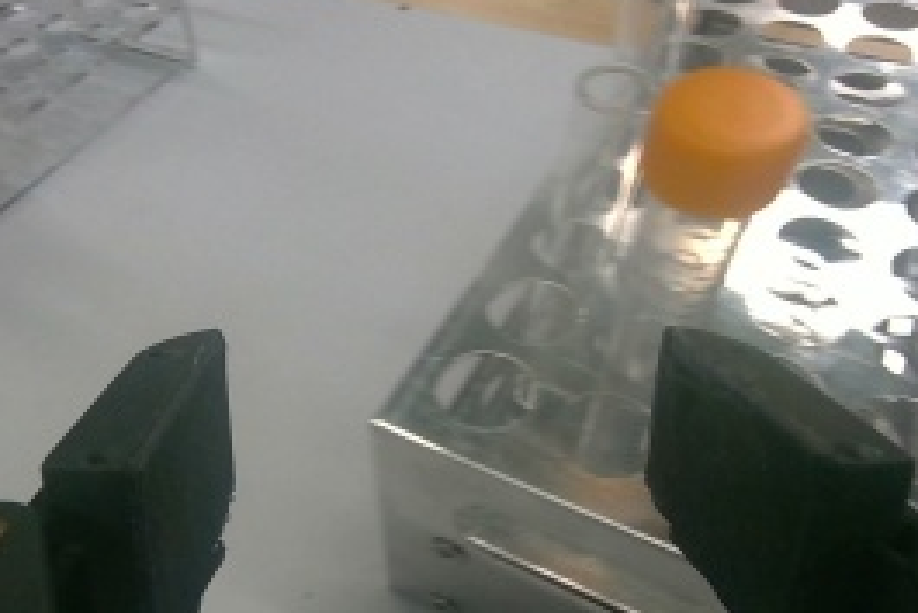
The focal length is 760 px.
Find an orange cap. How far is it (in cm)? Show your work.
Location: (725, 122)
Opposite edges: (700, 212), (747, 71)
Apparent span = √((747 - 700)² + (212 - 71)²) = 149 px
Real span ≈ 2.1 cm
Distance from the camera = focal length · real span / apparent span = 760 · 2.1 / 149 = 10.7 cm
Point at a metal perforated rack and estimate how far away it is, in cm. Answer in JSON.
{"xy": [871, 282], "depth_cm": 15.6}
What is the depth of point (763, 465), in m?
0.08
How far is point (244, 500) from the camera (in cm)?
21.6
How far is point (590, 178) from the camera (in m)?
0.18
